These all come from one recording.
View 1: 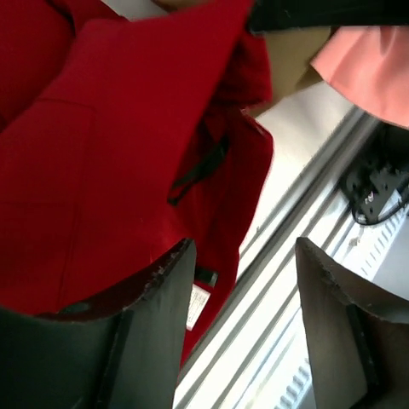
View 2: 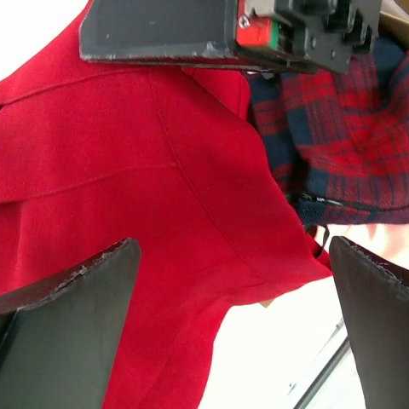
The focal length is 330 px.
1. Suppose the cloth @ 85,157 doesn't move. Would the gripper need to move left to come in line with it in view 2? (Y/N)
Y.
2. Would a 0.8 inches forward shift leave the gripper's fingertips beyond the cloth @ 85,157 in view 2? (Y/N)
N.
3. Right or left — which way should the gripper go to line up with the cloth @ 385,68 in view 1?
Right.
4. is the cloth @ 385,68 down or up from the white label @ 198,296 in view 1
Up.
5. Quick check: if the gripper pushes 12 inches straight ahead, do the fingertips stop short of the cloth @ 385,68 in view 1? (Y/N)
N.
